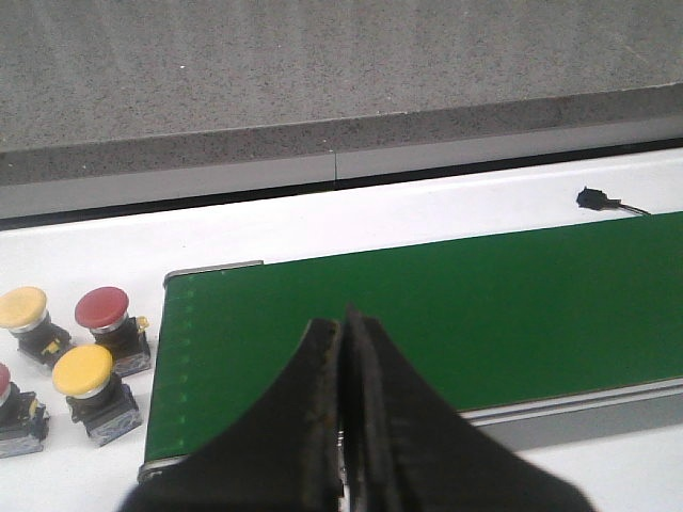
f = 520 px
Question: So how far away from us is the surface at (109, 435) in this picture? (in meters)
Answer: Maybe 0.39 meters.

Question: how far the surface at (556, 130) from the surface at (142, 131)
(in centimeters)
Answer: approx 45 centimeters

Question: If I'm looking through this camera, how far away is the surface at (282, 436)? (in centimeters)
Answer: Its depth is about 7 centimeters.

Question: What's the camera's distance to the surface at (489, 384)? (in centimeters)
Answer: Close to 34 centimeters.

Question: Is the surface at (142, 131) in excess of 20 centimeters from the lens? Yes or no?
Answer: Yes

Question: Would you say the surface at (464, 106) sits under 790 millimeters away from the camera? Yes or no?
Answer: Yes

